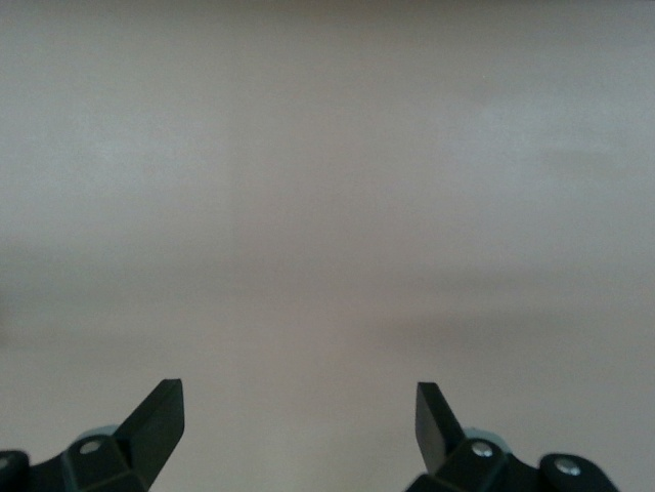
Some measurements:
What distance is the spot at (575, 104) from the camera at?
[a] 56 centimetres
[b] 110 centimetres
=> [a]
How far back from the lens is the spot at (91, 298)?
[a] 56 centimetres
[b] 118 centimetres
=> [a]
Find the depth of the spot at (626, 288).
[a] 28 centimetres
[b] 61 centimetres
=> [b]
